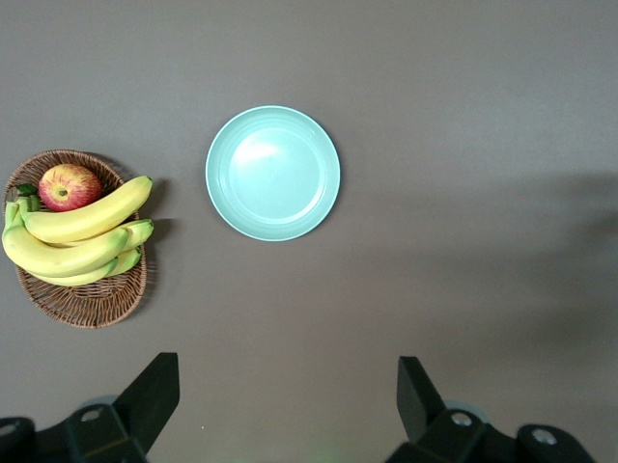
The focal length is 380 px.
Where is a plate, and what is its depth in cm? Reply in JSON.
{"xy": [273, 174], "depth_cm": 57.0}
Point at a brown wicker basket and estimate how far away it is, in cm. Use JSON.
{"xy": [98, 304], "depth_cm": 60.7}
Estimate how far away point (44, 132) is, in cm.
56.4
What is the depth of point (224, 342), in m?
0.63
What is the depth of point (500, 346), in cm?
62.6
